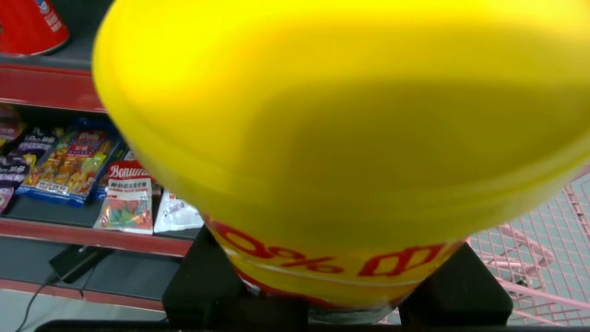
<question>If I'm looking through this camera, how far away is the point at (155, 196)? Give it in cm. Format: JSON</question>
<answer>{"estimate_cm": 67}</answer>
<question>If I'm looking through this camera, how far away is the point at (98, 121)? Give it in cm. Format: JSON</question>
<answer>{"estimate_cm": 78}</answer>
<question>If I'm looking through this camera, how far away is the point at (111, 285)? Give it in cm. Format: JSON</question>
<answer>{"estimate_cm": 96}</answer>
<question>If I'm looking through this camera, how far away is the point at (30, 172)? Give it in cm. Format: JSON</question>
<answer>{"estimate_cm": 69}</answer>
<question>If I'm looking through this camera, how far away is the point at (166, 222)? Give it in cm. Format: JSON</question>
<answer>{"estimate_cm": 64}</answer>
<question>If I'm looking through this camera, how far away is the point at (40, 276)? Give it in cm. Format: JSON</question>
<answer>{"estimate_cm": 95}</answer>
